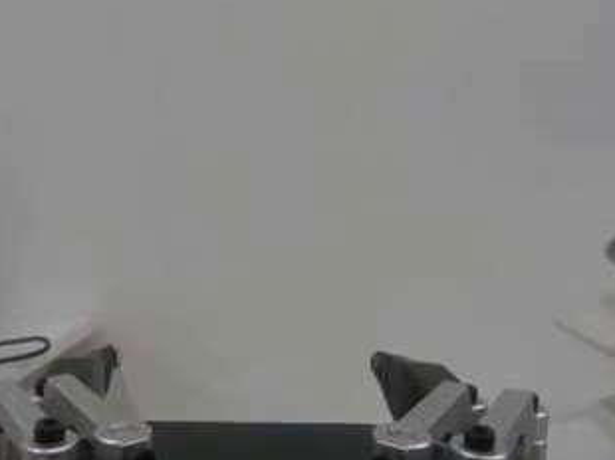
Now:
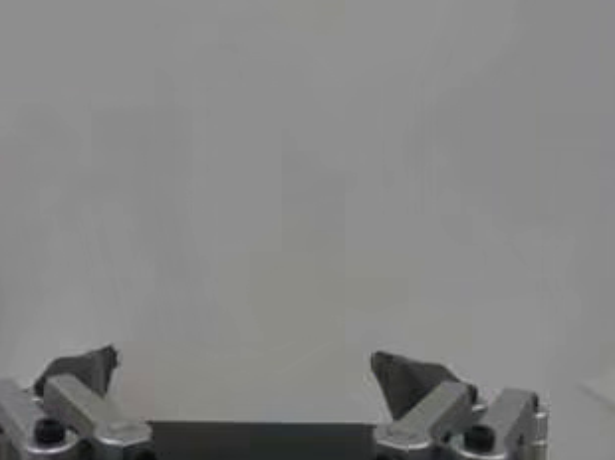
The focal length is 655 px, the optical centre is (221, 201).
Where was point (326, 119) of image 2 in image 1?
[319, 75]
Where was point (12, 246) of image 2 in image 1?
[11, 203]
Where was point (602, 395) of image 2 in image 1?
[573, 327]
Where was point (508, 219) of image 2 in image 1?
[497, 172]
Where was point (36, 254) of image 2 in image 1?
[35, 210]
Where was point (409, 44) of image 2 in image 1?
[401, 0]
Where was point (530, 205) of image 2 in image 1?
[518, 159]
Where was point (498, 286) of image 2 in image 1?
[486, 238]
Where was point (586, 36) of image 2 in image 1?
out of view
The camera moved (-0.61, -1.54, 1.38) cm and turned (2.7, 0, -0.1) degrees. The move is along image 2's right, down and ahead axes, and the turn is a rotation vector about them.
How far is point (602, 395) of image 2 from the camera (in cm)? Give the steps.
Same point in image 1: (573, 327)
Lens distortion: small
Without the rotation = (573, 327) rotated by (-2.7, 0, 0.1) degrees = (576, 360)
Disparity in y = 360 - 395 = -35 px
Pixels from centre = 360 - 201 = 159 px
Depth = (focal length × move down - pixels from centre × move ahead) / disparity = (655 × (-1.54) - 159 × 1.38) / (-35) = (-1008.7 - 219.42) / (-35) = -1228.12 / (-35) = 35.1 cm
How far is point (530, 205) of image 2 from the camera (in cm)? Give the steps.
Same point in image 1: (518, 159)
Lens distortion: small
Without the rotation = (518, 159) rotated by (-2.7, 0, 0.1) degrees = (517, 190)
Disparity in y = 190 - 205 = -15 px
Pixels from centre = 190 - 201 = -11 px
Depth = (focal length × move down - pixels from centre × move ahead) / disparity = (655 × (-1.54) - (-11) × 1.38) / (-15) = (-1008.7 - (-15.18)) / (-15) = -993.52 / (-15) = 66.2 cm
